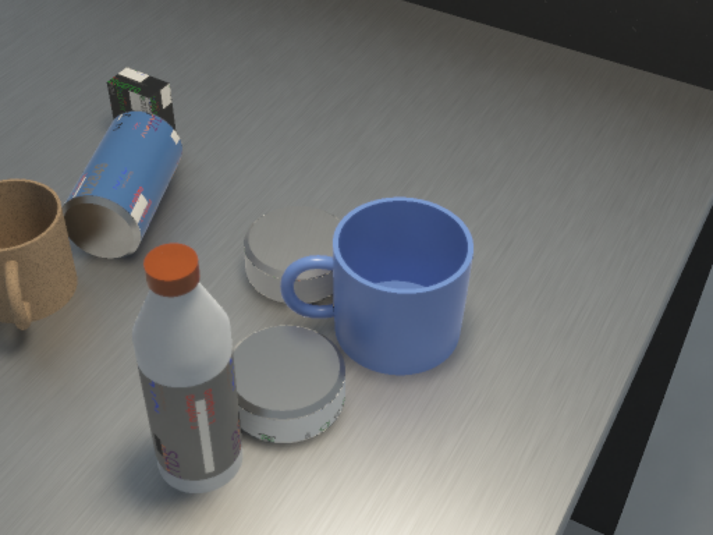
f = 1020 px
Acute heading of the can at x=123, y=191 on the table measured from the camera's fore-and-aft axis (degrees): 9
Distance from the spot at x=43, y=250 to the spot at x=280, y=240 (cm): 18
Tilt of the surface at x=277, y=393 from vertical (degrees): 90
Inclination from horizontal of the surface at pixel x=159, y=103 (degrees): 90
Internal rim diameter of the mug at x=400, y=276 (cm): 9
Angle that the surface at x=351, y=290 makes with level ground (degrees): 89
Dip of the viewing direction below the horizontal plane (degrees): 44
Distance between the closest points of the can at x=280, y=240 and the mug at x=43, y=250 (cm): 13
